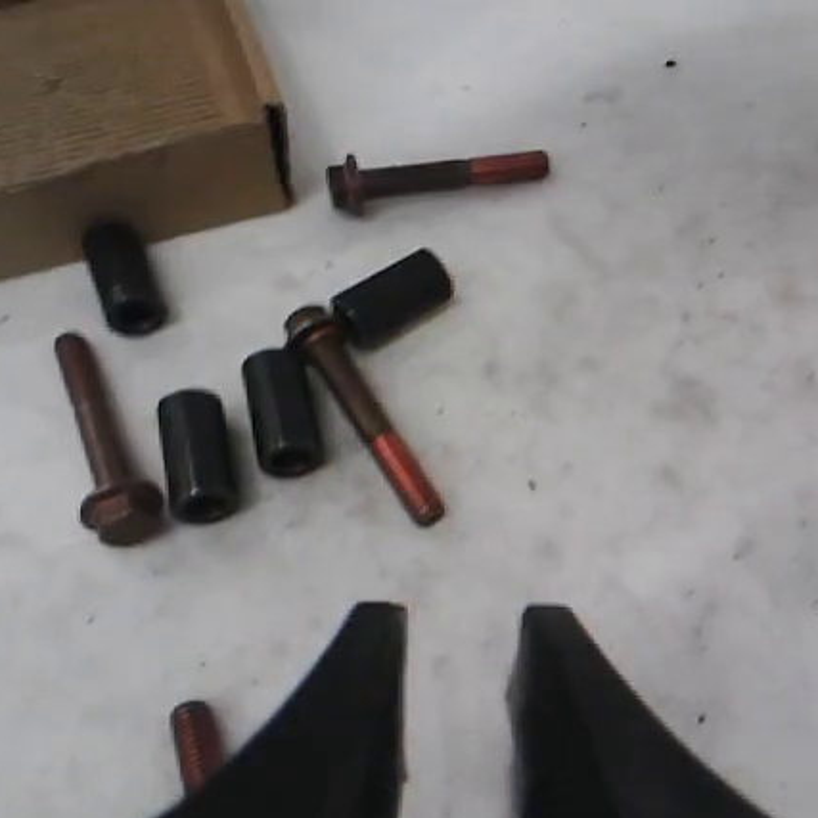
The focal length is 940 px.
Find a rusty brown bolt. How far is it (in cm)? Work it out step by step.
Pixel: (355, 186)
Endpoints: (330, 186), (535, 181)
Size in the image = √((535 − 330)² + (186 − 181)²) = 205 px
Physical size ≈ 6.9 cm
Depth = focal length × physical size / size in the image = 940 × 6.9 / 205 = 31.6 cm
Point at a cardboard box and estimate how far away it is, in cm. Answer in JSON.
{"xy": [4, 123], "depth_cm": 34.0}
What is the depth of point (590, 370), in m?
0.275
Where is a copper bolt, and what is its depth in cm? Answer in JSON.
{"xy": [196, 732], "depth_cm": 21.2}
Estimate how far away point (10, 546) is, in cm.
24.6
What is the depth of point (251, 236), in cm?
30.8
